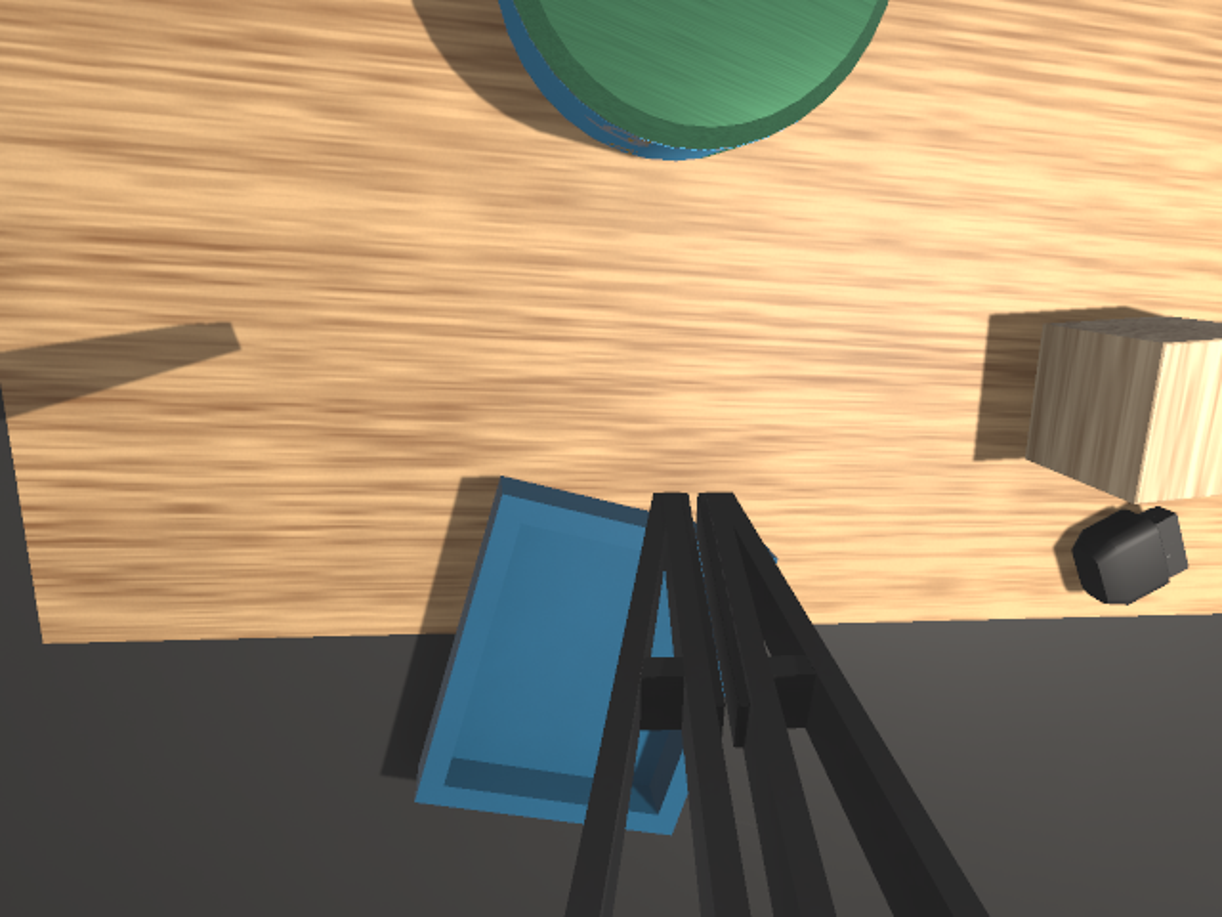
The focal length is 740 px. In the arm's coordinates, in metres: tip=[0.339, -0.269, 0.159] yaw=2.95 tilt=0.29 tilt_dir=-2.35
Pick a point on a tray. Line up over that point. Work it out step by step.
Tray: pixel (547, 665)
Where the gripper would land: (576, 360)
Error right in the image ≈ -0.012 m
Error up in the image ≈ -0.091 m
Image right, in the arm's axes = (cos(yaw), sin(yaw)) = (cos(2.95), sin(2.95)) = (-0.982, 0.190)
Image up, in the arm's axes = (-sin(yaw), cos(yaw)) = (-0.190, -0.982)
Move = error right × image right + error up × image up = -0.012 × (-0.982, 0.190) + (-0.091) × (-0.190, -0.982) = (0.029, 0.087) m
New position = tip + move = (0.339, -0.269) + (0.029, 0.087) = (0.368, -0.182) m
Length of the move = √(0.029² + 0.087²) = 0.092 m
Already lined up (within 0.02 m)? 0.092 ≥ 0.02, so no
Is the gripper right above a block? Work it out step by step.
Block: pixel (1131, 405)
Where the gripper would land: (576, 360)
Error right in the image ≈ 0.141 m
Error up in the image ≈ -0.012 m
Image right, in the arm's axes = (cos(yaw), sin(yaw)) = (cos(2.95), sin(2.95)) = (-0.982, 0.190)
Image up, in the arm's axes = (-sin(yaw), cos(yaw)) = (-0.190, -0.982)
Move = error right × image right + error up × image up = 0.141 × (-0.982, 0.190) + (-0.012) × (-0.190, -0.982) = (-0.136, 0.039) m
New position = tip + move = (0.339, -0.269) + (-0.136, 0.039) = (0.203, -0.230) m
Length of the move = √((-0.136)² + 0.039²) = 0.141 m
Lined up (within 0.02 m)? 0.141 ≥ 0.02, so no
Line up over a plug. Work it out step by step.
Plug: pixel (1129, 554)
Where the gripper would land: (576, 360)
Error right in the image ≈ 0.171 m
Error up in the image ≈ -0.066 m
Image right, in the arm's axes = (cos(yaw), sin(yaw)) = (cos(2.95), sin(2.95)) = (-0.982, 0.190)
Image up, in the arm's axes = (-sin(yaw), cos(yaw)) = (-0.190, -0.982)
Move = error right × image right + error up × image up = 0.171 × (-0.982, 0.190) + (-0.066) × (-0.190, -0.982) = (-0.155, 0.097) m
New position = tip + move = (0.339, -0.269) + (-0.155, 0.097) = (0.184, -0.172) m
Length of the move = √((-0.155)² + 0.097²) = 0.183 m
Already lined up (within 0.02 m)? 0.183 ≥ 0.02, so no
